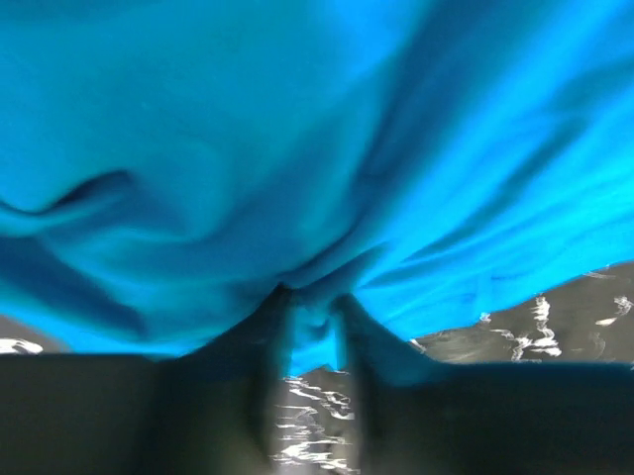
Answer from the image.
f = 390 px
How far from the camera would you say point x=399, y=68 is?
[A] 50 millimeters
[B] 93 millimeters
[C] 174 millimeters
B
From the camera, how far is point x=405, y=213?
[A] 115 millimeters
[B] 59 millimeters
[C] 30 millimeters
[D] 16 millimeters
A
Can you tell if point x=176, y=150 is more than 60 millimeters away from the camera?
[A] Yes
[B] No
A
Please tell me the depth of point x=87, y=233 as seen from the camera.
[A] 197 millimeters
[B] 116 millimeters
B
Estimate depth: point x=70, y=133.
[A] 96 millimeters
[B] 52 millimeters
A
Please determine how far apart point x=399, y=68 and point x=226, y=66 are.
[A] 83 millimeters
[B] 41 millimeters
B
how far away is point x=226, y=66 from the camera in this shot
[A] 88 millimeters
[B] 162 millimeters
A
